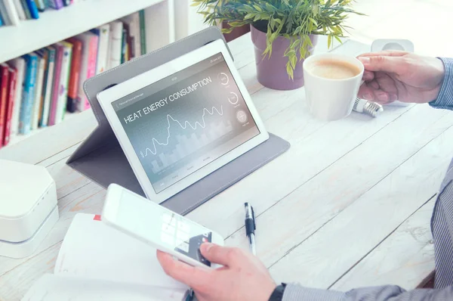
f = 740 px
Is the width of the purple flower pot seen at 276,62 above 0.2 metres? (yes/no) no
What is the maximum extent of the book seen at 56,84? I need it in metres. around 0.19 metres
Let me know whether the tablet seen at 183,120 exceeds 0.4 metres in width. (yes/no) no
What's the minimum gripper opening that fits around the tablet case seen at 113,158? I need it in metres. around 0.26 metres
